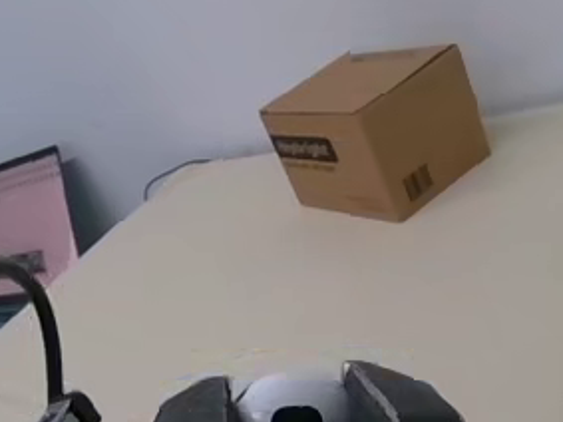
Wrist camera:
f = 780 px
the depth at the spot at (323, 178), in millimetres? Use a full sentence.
From where the picture was taken, the spot at (323, 178) is about 684 millimetres away.

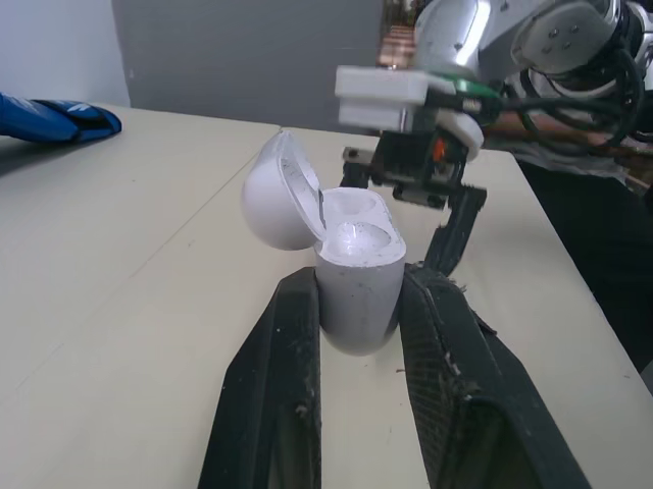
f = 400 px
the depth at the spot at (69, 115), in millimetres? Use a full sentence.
From where the picture was taken, the spot at (69, 115) is about 526 millimetres away.

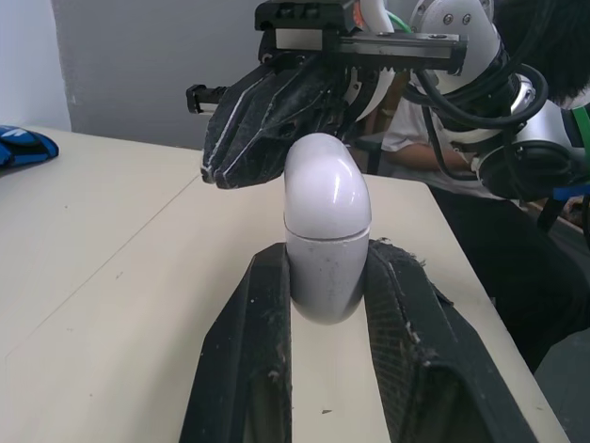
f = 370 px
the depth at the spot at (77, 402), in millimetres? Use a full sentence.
From where the picture was taken, the spot at (77, 402) is about 218 millimetres away.

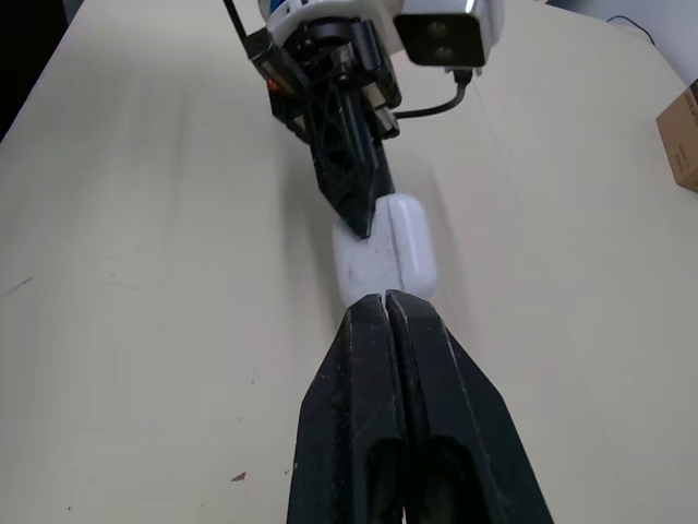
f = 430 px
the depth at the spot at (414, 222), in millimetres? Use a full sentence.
From where the picture was taken, the spot at (414, 222) is about 191 millimetres away.

